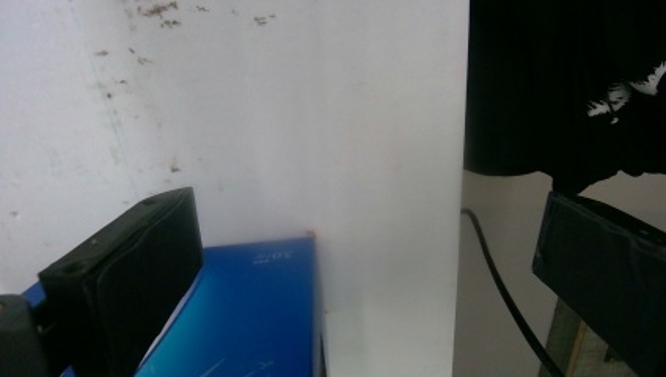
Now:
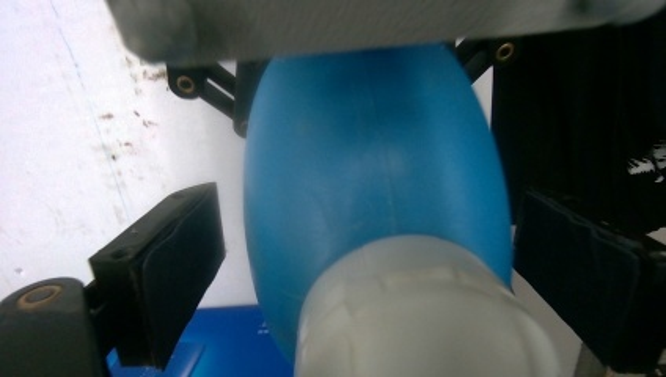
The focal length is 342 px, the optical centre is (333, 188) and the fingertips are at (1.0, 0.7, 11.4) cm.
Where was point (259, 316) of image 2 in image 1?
[258, 250]
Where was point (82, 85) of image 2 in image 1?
[76, 21]
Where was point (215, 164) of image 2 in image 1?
[210, 102]
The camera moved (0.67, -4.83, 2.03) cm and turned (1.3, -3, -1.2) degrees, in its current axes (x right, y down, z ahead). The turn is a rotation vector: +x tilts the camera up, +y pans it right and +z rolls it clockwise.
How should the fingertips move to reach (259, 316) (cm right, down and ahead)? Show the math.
Match in image 1: (258, 250)
Lens distortion: small
With the camera's turn undone = (258, 250) rotated by (-1.3, 3, 1.2) degrees = (275, 256)
Parallax in y = 256 - 316 = -60 px
Pixels from centre = 256 - 188 = 68 px
Depth = (focal length * move down - pixels from centre * move ahead) / parallax = (342 * (-4.83) - 68 * 2.03) / (-60) = (-1651.86 - 138.04) / (-60) = -1789.9 / (-60) = 29.8 cm
Right of the camera = (x - centre x) * depth / focal length = (259 - 333) * 29.8 / 342 = -6.4 cm
Down from the camera = (y - centre y) * depth / focal length = (316 - 188) * 29.8 / 342 = 11.2 cm
Offset = (right, down, depth) - fingertips = (-6.4, 11.2, 29.8) - (1.0, 0.7, 11.4) = (-7.4, 10.5, 18.4) cm
Between the fingers? no
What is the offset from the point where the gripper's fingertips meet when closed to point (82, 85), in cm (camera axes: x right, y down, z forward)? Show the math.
Match in image 1: (76, 21)
Lens distortion: small
With the camera's turn undone = (76, 21) rotated by (-1.3, 3, 1.2) degrees = (109, 31)
Parallax in y = 31 - 85 = -54 px
Pixels from centre = 31 - 188 = -157 px
Depth = (focal length * move down - pixels from centre * move ahead) / parallax = (342 * (-4.83) - (-157) * 2.03) / (-54) = (-1651.86 - (-318.71)) / (-54) = -1333.15 / (-54) = 24.7 cm
Right of the camera: about -18.4 cm
Down from the camera: about -7.5 cm
Offset = (right, down, depth) - fingertips = (-18.4, -7.5, 24.7) - (1.0, 0.7, 11.4) = (-19.4, -8.2, 13.3) cm
Between the fingers? no
